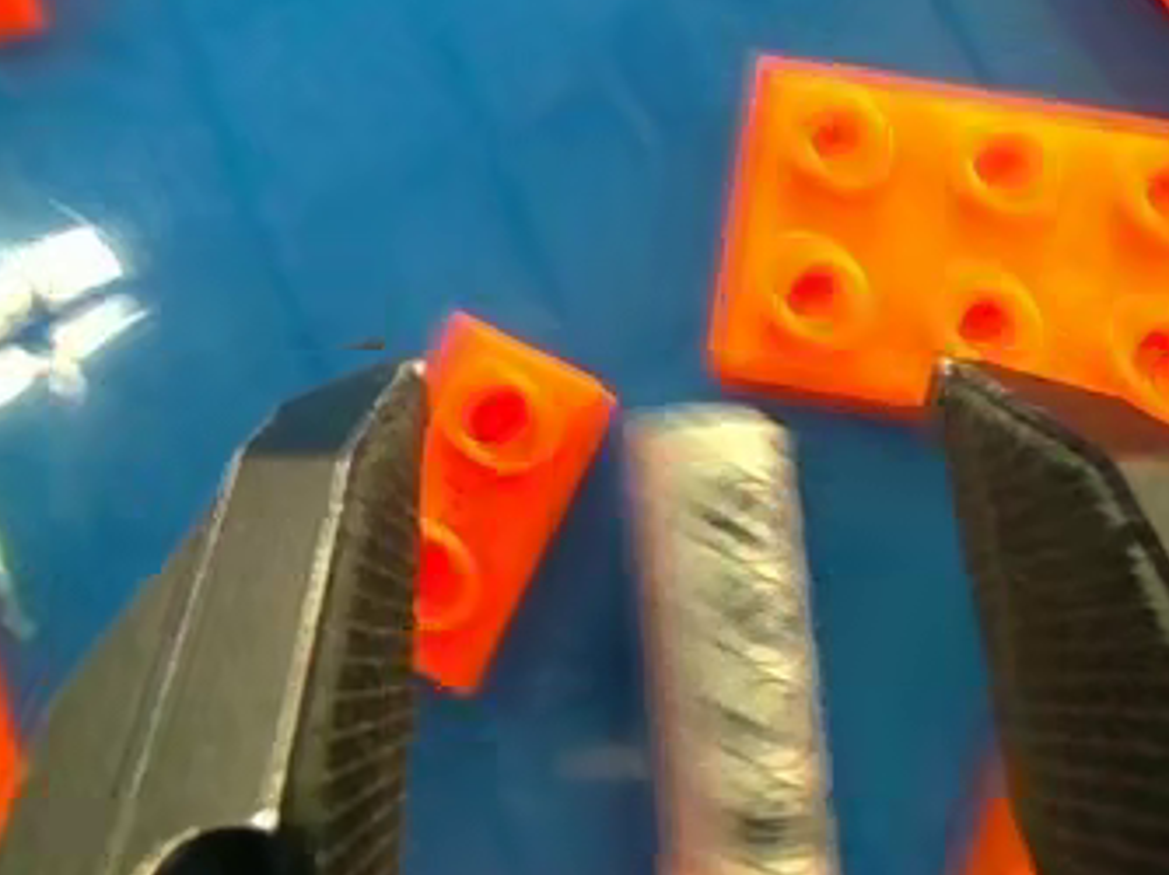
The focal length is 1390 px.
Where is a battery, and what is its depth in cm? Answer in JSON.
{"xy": [736, 687], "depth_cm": 11.9}
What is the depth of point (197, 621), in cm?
7.0
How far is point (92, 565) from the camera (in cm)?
13.9
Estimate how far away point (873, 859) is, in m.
0.12
